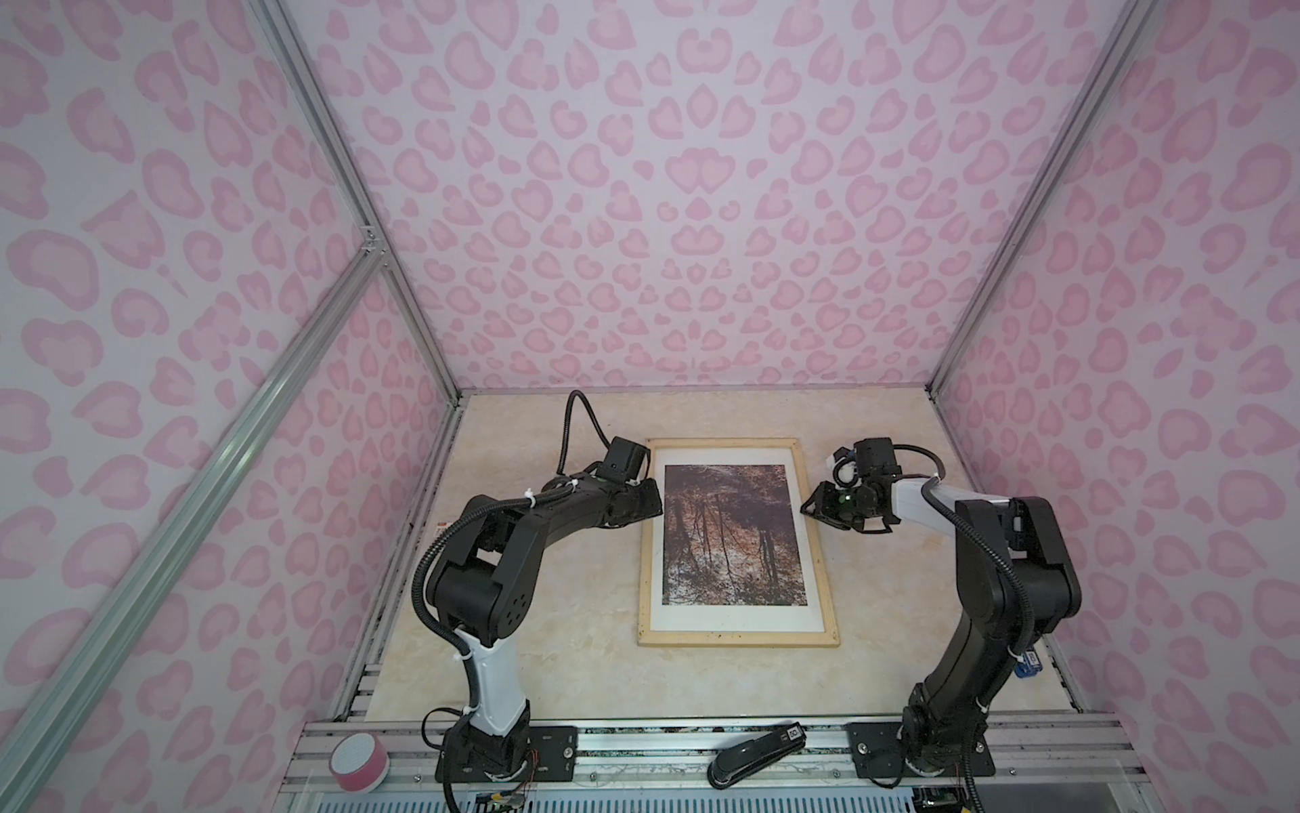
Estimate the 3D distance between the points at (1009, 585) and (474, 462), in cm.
98.2
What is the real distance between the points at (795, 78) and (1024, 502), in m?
0.70
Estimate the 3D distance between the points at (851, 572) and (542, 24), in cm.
101.6
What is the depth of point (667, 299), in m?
1.08
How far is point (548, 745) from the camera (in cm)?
74.9
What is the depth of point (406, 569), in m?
0.96
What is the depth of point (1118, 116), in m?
0.76
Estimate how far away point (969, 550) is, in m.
0.54
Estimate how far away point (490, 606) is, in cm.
49.9
